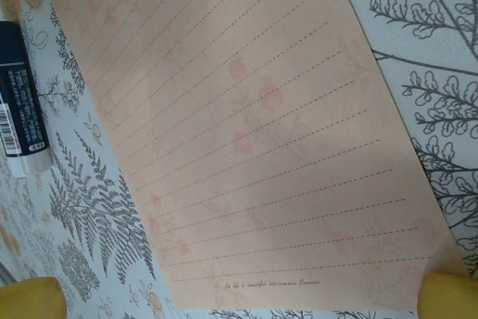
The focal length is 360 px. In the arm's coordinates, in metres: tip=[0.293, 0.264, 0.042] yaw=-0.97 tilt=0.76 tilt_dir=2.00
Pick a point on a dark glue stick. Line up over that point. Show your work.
Dark glue stick: at (10, 99)
Spot straight below the gripper: (309, 243)
Error right in the picture ≈ -0.202 m
Error up in the picture ≈ 0.029 m
Picture right, in the arm's axes = (cos(yaw), sin(yaw)) = (cos(-0.97), sin(-0.97)) = (0.565, -0.825)
Picture up, in the arm's axes = (-sin(yaw), cos(yaw)) = (0.825, 0.565)
Move = error right * picture right + error up * picture up = -0.202 * (0.565, -0.825) + 0.029 * (0.825, 0.565) = (-0.090, 0.183) m
Target = tip + move = (0.293, 0.264) + (-0.090, 0.183) = (0.203, 0.447) m
Distance to move = sqrt((-0.090)^2 + 0.183^2) = 0.204 m
Already lined up (within 0.02 m)? 0.204 >= 0.02, so no
